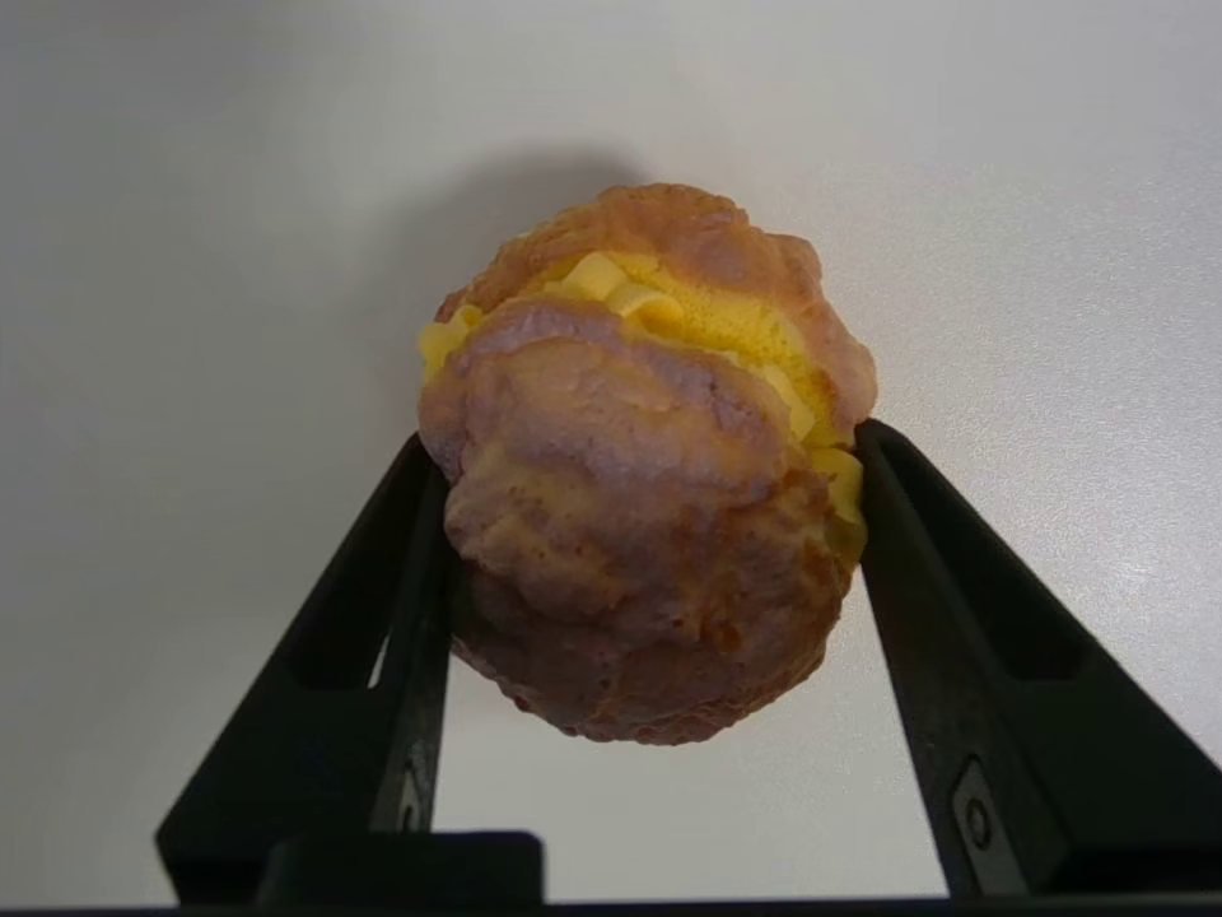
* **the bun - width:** 0.053 meters.
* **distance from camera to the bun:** 0.087 meters.
